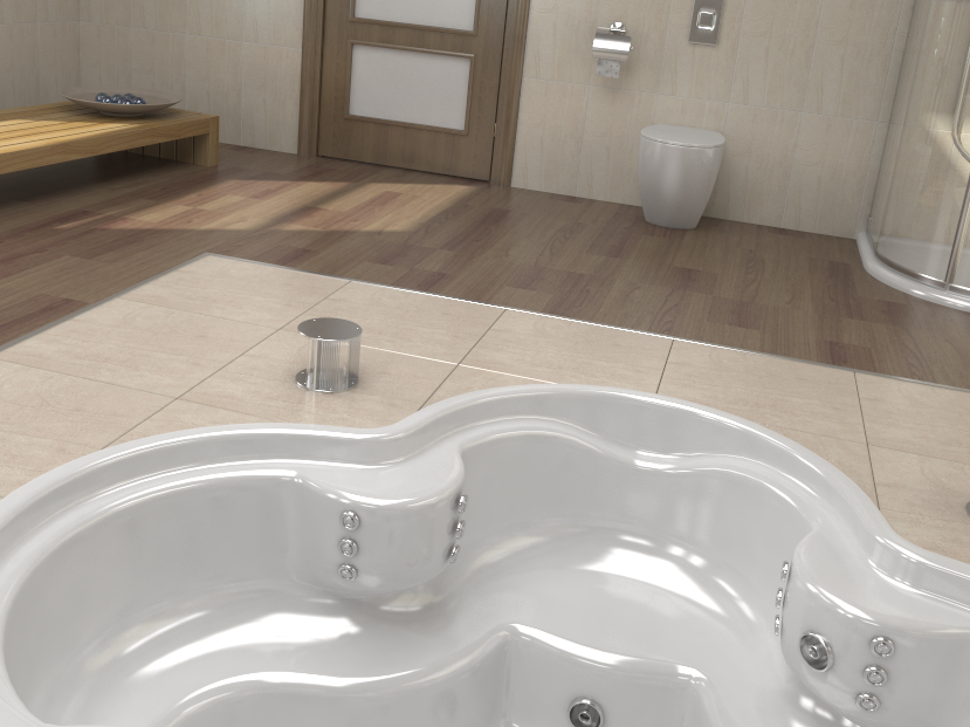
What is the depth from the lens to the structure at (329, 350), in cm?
244.9
